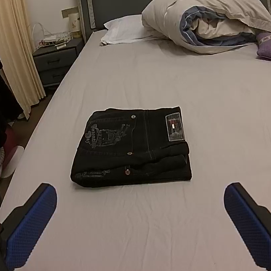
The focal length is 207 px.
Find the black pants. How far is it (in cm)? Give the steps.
Location: (132, 147)
Endpoints: (76, 150), (186, 141)
Apparent size = √((186 − 76)² + (150 − 141)²) = 110 px
Physical size ≈ 26.6 cm
Depth = focal length × physical size ÷ apparent size = 207 × 26.6 ÷ 110 = 50.1 cm
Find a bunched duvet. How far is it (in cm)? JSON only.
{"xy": [209, 17], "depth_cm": 105.8}
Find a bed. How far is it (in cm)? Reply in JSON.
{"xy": [239, 143], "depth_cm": 49.7}
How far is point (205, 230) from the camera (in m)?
0.329
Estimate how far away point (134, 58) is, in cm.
107.8
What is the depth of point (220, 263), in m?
0.272
